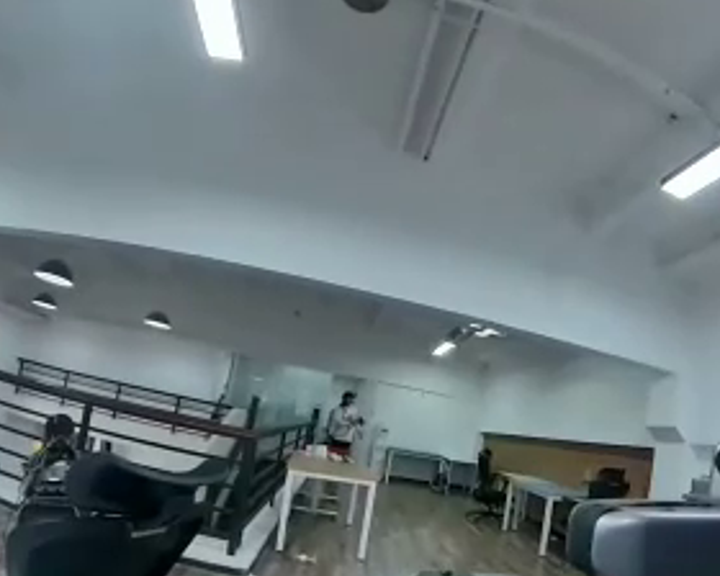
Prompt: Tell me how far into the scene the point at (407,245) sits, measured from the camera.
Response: 3.15 metres

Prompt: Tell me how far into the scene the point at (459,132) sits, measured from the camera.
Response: 2.87 metres

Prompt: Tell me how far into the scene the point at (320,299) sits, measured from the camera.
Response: 4.87 metres

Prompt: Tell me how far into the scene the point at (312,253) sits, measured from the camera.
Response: 3.12 metres

